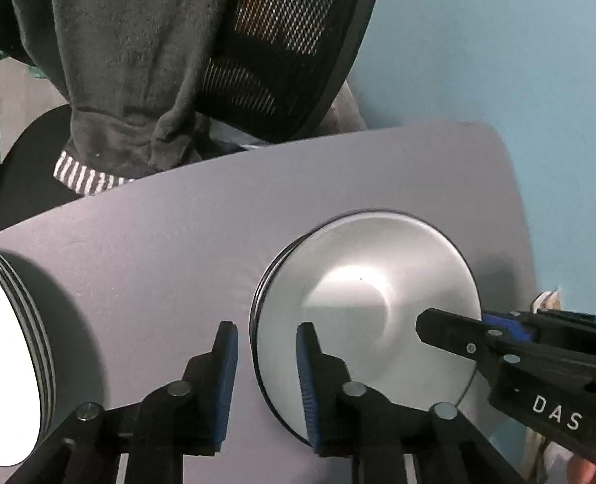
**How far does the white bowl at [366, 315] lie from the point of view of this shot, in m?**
Roughly 0.191 m from the viewpoint.

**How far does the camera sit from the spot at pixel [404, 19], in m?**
0.356 m.

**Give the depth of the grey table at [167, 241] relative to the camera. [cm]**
Estimated at 20.2 cm.

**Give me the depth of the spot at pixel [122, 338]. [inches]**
The depth is 7.3 in.

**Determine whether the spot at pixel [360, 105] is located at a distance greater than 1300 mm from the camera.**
No

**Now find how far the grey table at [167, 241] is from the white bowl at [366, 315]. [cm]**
They're about 14.7 cm apart.

